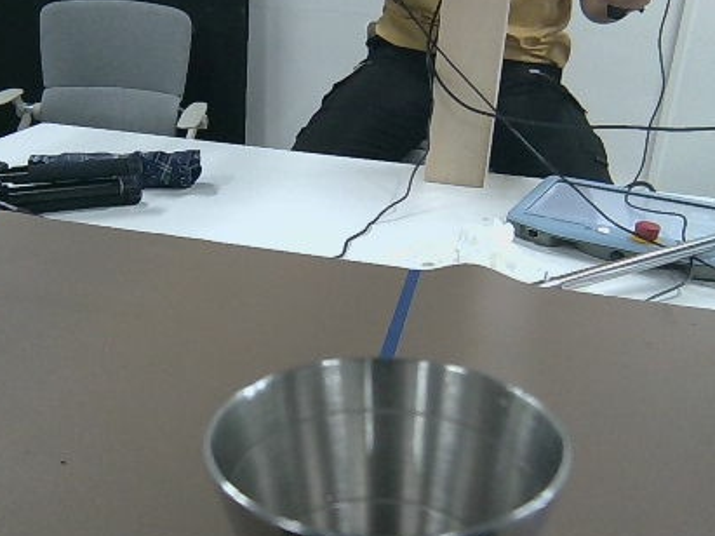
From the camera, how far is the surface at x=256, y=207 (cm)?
112.0 cm

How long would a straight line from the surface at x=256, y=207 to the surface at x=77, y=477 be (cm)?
73.7 cm

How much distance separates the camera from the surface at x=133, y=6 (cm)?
227.0 cm

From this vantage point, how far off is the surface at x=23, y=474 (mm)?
406 mm

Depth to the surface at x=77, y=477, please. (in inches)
16.1 in

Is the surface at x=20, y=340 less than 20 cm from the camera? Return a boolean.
false

